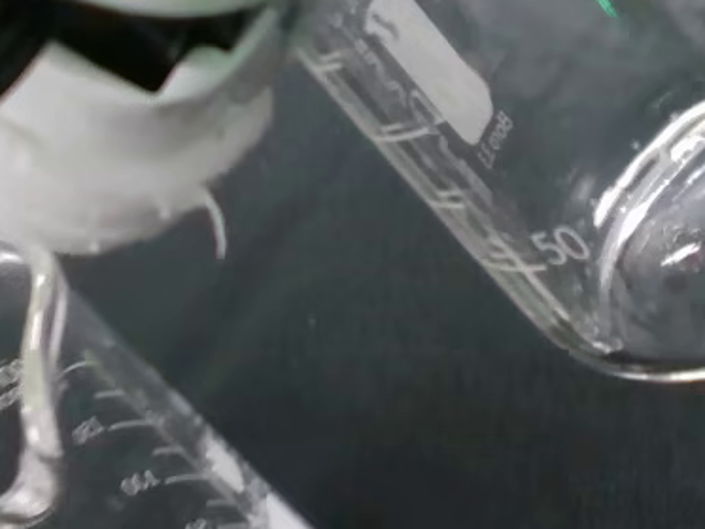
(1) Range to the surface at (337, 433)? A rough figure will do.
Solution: Around 10 in.
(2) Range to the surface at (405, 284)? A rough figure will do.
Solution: Around 11 in.
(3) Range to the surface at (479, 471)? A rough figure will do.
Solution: Around 9 in.
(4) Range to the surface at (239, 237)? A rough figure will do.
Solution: Around 14 in.
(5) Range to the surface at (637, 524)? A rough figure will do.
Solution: Around 8 in.
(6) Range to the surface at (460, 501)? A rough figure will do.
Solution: Around 9 in.
